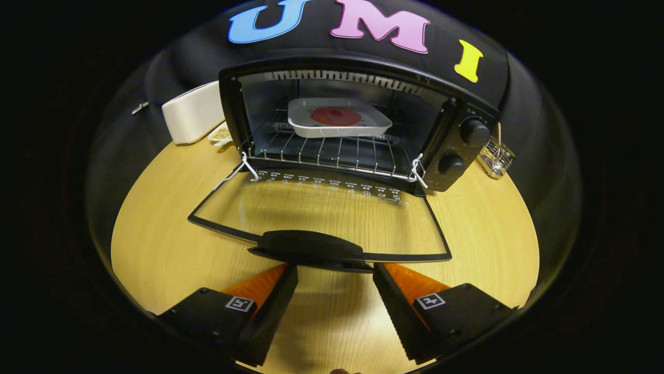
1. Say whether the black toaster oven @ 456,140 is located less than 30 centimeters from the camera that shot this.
yep
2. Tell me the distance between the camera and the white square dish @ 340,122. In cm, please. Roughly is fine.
23 centimeters from the camera.
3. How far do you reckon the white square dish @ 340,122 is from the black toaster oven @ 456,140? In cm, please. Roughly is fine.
The distance is about 16 centimeters.
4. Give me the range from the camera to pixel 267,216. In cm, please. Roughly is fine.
About 21 centimeters.
